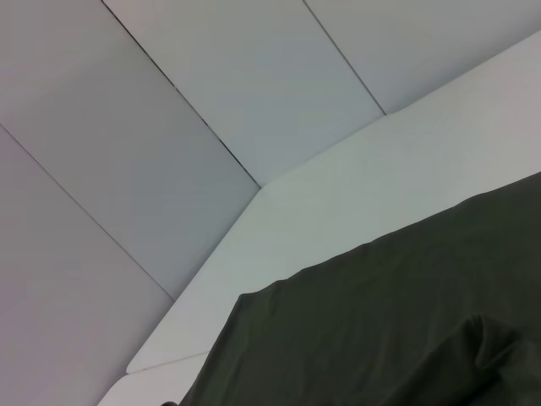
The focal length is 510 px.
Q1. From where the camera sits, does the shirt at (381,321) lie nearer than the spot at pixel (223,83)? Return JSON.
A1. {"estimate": true}

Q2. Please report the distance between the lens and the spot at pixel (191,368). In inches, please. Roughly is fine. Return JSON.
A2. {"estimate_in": 29}

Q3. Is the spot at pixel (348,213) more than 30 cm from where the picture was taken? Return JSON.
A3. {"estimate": true}

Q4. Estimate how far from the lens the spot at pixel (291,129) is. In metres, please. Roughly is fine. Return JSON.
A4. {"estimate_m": 1.20}

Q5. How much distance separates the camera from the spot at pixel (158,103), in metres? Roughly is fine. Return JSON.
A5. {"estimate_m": 1.22}

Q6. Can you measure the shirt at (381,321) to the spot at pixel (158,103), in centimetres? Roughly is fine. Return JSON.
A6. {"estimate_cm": 90}

